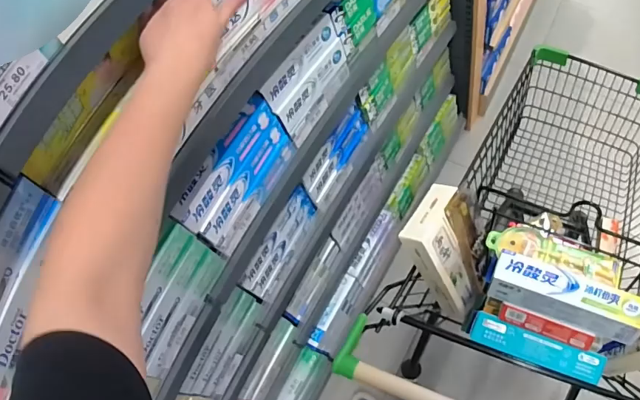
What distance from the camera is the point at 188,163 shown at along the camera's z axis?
57.8cm

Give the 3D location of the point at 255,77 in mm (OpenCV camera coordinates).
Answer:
(-97, -178, 642)

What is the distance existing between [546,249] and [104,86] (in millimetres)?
653

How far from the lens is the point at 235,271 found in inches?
30.84

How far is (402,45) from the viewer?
102.9cm

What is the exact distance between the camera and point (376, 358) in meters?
1.307

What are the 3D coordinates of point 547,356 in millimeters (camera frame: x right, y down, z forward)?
(321, 222, 563)

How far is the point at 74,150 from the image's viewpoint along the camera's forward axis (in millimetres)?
469

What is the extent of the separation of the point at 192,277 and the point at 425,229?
1.195 feet

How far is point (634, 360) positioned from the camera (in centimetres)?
57.6

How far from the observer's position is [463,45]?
129.2cm

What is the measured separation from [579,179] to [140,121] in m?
1.067

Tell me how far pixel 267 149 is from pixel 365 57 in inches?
11.67

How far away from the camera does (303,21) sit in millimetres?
679

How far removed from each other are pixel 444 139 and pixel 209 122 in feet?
3.477

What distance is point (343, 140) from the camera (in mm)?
992

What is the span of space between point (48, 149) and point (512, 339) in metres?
0.654

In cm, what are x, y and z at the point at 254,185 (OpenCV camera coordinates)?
(-10.9, -2.5, 75.0)
